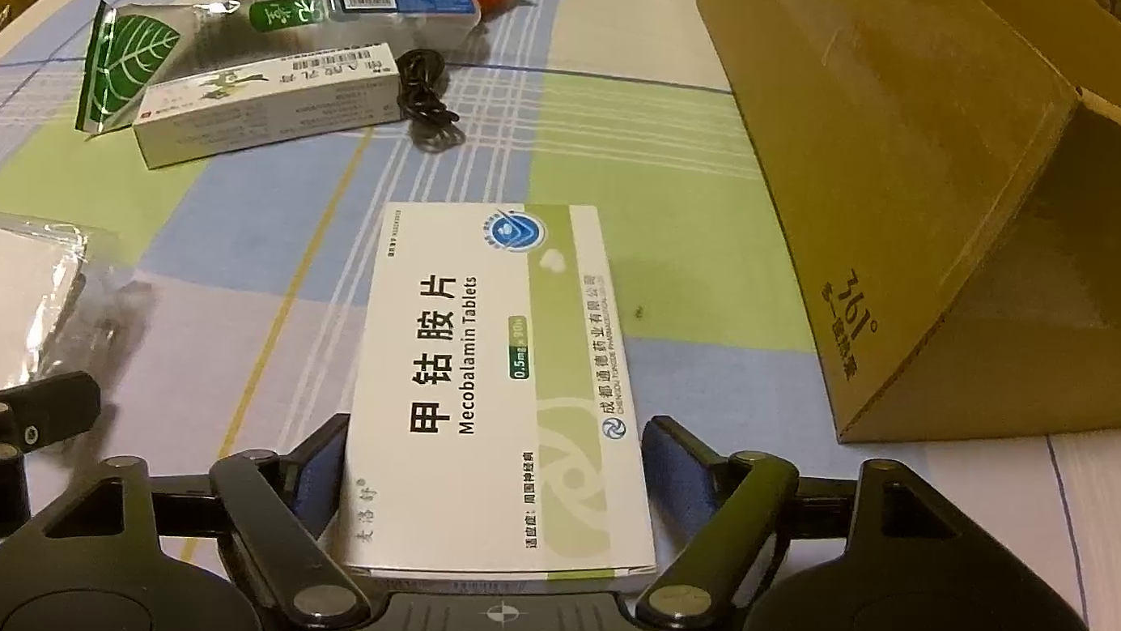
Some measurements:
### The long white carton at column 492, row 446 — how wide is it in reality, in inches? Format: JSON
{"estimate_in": 2.4}

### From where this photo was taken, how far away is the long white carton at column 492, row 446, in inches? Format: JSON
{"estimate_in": 4.9}

